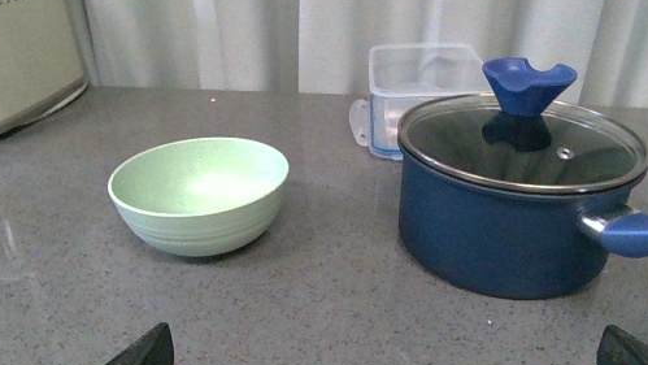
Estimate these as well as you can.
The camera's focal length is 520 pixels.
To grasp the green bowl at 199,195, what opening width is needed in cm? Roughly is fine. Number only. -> 12
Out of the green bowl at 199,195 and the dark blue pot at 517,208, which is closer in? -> dark blue pot
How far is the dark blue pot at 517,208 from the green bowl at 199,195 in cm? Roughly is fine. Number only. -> 26
